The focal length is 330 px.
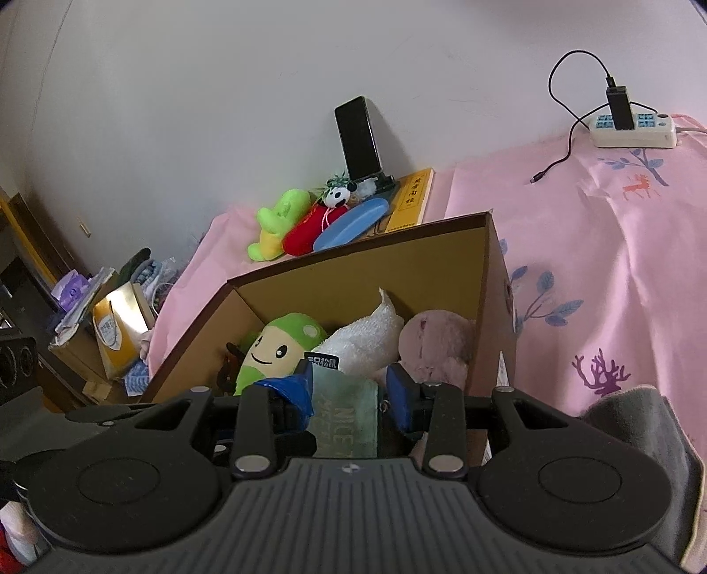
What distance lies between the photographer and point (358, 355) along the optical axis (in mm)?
265

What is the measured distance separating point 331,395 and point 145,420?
0.536 ft

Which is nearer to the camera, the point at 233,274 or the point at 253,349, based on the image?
the point at 253,349

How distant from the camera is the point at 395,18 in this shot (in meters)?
0.431

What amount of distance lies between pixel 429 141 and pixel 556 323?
464 mm

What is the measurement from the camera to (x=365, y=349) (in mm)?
270

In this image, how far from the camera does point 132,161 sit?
84.1 cm

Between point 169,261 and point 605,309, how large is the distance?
1001 millimetres

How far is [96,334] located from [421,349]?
931 mm

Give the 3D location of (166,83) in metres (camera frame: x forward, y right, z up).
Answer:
(0.625, -0.479, 0.524)

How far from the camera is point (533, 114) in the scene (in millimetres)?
471

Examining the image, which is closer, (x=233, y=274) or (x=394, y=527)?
(x=394, y=527)

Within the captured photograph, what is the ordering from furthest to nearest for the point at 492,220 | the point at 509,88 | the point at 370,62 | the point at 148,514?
1. the point at 370,62
2. the point at 509,88
3. the point at 492,220
4. the point at 148,514

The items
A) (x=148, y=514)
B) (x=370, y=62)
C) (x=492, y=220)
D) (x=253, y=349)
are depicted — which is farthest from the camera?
(x=370, y=62)

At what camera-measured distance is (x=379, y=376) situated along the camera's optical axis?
24.4 cm

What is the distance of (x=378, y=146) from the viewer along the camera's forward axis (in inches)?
24.61

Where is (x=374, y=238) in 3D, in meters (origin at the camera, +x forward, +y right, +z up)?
(0.275, 0.018, 0.041)

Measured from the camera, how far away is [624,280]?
0.220 metres

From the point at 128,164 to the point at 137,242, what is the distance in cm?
38.4

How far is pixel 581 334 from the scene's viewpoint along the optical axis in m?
0.213

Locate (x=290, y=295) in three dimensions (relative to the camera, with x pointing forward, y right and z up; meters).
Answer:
(0.366, -0.071, -0.008)

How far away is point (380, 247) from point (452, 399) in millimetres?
205

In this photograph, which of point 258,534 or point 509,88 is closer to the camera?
point 258,534
